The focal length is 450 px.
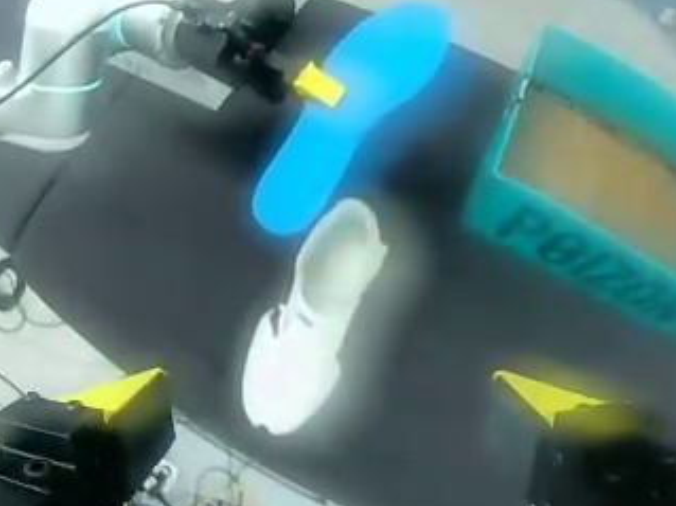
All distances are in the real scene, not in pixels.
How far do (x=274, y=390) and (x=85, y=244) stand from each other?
366mm

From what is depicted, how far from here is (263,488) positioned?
1.094m

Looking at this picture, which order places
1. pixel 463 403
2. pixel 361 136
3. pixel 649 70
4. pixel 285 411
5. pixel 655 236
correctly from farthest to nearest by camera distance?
pixel 649 70 > pixel 655 236 > pixel 463 403 > pixel 285 411 > pixel 361 136

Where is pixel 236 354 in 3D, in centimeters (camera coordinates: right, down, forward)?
(-13.0, 13.2, 55.7)

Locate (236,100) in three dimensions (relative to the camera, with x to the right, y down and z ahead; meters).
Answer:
(-0.160, -0.236, 0.658)

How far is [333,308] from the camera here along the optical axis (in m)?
0.467

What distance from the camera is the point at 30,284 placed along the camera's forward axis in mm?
582

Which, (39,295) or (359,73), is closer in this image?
(359,73)

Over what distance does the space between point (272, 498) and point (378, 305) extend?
2.718ft

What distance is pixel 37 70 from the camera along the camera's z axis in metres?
0.339

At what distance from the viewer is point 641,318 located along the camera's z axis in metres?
0.547

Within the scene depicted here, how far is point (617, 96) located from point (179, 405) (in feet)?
2.537

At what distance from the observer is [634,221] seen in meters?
0.592

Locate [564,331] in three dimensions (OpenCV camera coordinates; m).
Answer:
(0.312, 0.113, 0.557)

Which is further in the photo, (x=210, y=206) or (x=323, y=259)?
(x=210, y=206)

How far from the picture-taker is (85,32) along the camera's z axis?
352 mm

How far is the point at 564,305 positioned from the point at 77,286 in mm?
699

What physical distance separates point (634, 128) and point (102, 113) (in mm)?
891

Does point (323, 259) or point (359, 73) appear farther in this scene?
point (323, 259)

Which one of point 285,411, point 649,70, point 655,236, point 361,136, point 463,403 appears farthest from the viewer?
point 649,70

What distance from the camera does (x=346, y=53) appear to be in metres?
0.376

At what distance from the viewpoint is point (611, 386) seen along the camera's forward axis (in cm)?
53.3

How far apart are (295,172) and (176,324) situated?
0.311m
